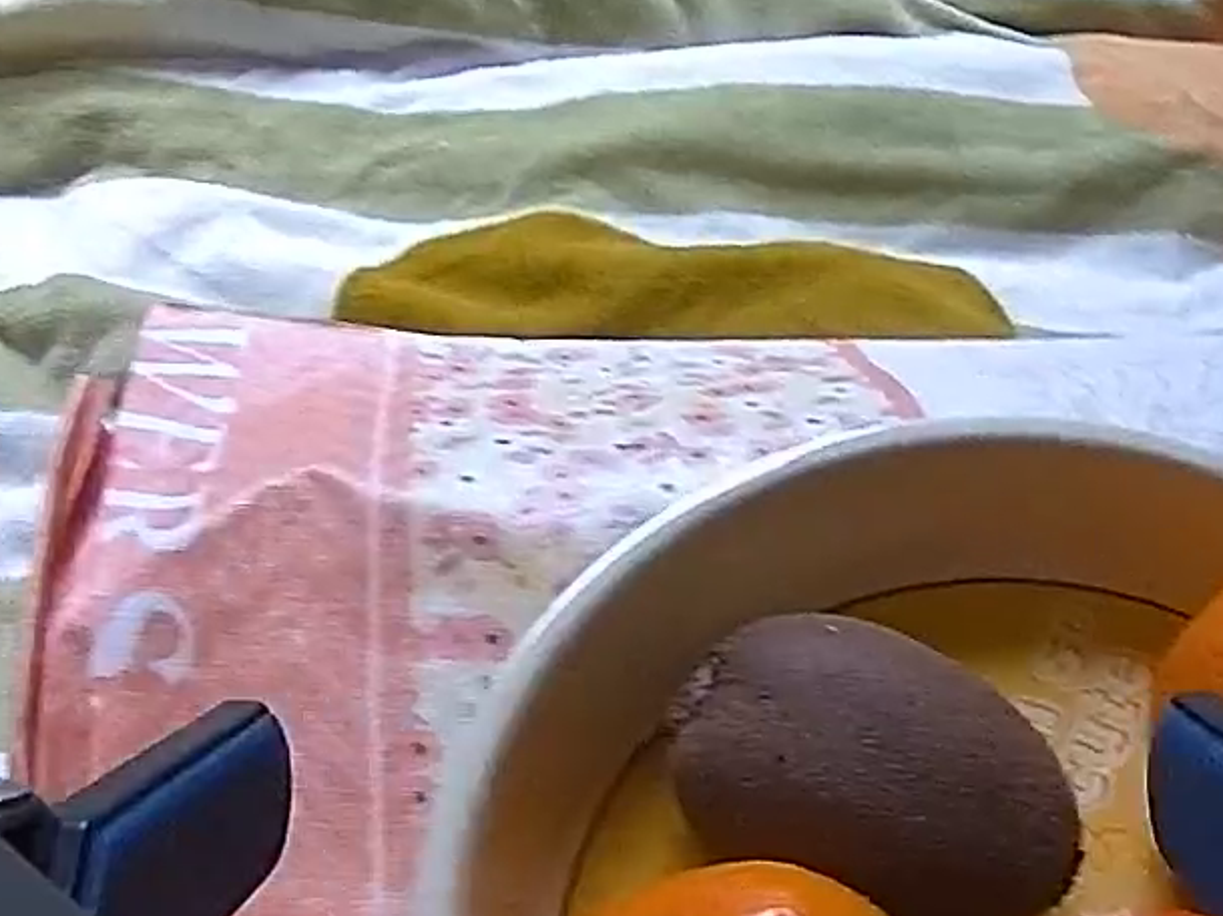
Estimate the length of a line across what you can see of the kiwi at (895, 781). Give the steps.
Physical size ≈ 6.7 cm
Endpoints: (679, 690), (1077, 858)
Size in pixels = sqrt((1077 - 679)^2 + (858 - 690)^2) = 432 px
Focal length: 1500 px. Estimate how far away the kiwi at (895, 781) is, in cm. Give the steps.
Distance from the camera = focal length * physical size / size in pixels = 1500 * 6.7 / 432 = 23.3 cm
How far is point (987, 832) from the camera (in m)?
0.212
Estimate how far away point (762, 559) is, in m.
0.257
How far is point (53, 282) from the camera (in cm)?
58.0
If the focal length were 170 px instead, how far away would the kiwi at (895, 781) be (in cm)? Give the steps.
Distance from the camera = focal length * physical size / size in pixels = 170 * 6.7 / 432 = 2.6 cm
